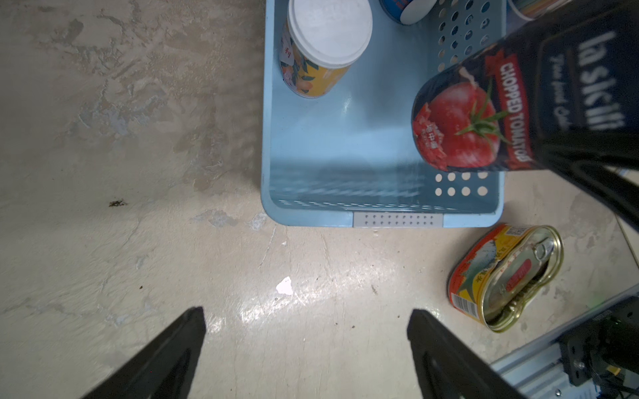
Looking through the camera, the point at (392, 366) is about 26.2 cm away.
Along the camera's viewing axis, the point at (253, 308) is 22.0 cm out.
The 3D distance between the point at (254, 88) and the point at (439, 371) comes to 23.6 cm.
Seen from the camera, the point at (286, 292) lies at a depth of 22.9 cm.
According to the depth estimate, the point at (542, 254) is 27.3 cm from the camera.
